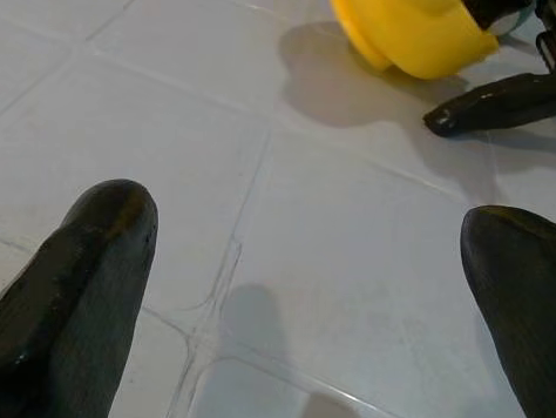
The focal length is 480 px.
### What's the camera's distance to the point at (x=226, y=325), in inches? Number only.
6

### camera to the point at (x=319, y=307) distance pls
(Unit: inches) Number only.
6

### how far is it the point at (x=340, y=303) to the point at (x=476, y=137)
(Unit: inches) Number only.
5

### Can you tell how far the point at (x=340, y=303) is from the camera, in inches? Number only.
6

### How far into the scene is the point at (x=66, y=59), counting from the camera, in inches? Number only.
9

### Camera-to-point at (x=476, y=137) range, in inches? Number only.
9

